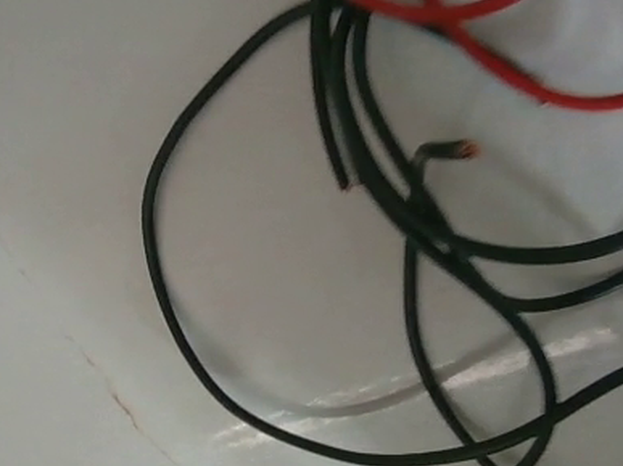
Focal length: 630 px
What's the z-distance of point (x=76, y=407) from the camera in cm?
around 20.1 centimeters
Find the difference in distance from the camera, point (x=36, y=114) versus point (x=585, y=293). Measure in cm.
around 3.0 centimeters
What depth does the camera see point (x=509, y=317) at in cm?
around 15.4 centimeters
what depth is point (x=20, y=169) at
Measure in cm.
around 18.5 centimeters
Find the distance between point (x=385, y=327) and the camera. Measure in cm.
around 16.6 centimeters
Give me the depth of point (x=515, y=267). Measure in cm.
around 15.4 centimeters
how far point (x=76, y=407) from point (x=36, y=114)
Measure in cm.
around 9.3 centimeters
